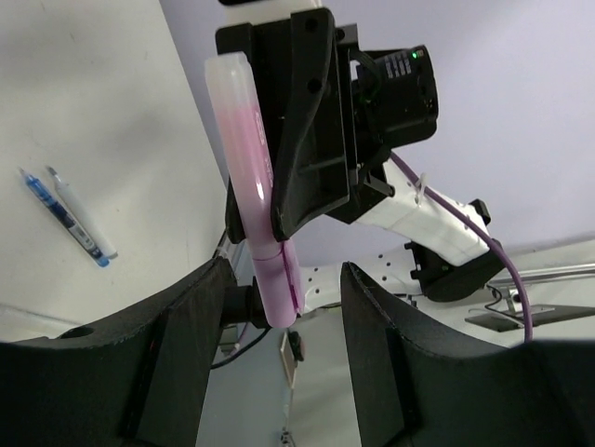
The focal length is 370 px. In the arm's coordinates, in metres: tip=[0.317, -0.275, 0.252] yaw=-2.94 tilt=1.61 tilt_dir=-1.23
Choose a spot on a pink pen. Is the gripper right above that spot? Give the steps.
Pink pen: pixel (230, 78)
Where the gripper would land: (269, 271)
Offset right in the image ≈ -0.069 m
Offset up in the image ≈ 0.027 m
Image right, in the arm's axes = (cos(yaw), sin(yaw)) = (cos(-2.94), sin(-2.94)) = (-0.980, -0.200)
Image up, in the arm's axes = (-sin(yaw), cos(yaw)) = (0.200, -0.980)
Move = offset right × image right + offset up × image up = -0.069 × (-0.980, -0.200) + 0.027 × (0.200, -0.980) = (0.073, -0.013) m
Goal = tip + move = (0.317, -0.275) + (0.073, -0.013) = (0.390, -0.288) m
Length of the move = √(0.073² + (-0.013)²) = 0.074 m
Lined up (within 0.02 m)? 0.074 ≥ 0.02, so no
